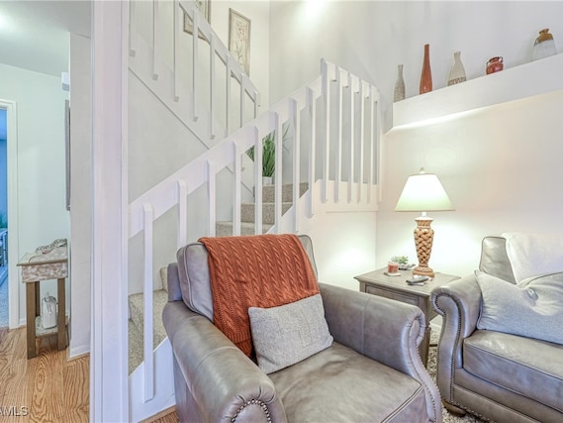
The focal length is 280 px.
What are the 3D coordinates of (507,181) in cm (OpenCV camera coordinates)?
(151, -20, 191)

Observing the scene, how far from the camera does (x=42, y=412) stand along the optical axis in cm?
142

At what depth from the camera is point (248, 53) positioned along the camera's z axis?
142 inches

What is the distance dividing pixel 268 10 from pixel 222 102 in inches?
66.2

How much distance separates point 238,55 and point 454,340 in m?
3.57

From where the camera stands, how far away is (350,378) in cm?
95

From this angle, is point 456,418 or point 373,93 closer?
point 456,418

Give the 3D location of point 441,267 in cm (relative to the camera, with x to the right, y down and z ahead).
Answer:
(127, 45, 225)

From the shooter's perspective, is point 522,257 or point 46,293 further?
point 46,293

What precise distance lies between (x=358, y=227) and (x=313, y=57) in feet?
6.96

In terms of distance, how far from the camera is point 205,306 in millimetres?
1114

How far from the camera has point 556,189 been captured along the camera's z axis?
1.72m

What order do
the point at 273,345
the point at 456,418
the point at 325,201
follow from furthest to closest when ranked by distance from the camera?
1. the point at 325,201
2. the point at 456,418
3. the point at 273,345

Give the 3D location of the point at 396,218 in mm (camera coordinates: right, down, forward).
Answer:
(1005, 61, 2484)

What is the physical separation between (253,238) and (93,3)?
1.24 meters

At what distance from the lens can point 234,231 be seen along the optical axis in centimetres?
162

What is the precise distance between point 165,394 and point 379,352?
1102 mm

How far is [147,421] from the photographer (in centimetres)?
137

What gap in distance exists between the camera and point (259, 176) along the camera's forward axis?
66.7 inches

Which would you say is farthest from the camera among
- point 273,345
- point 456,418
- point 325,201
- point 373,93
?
point 373,93

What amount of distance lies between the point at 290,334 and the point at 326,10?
11.0 ft

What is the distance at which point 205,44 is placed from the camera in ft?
10.1

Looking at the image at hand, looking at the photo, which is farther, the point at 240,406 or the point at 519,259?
the point at 519,259
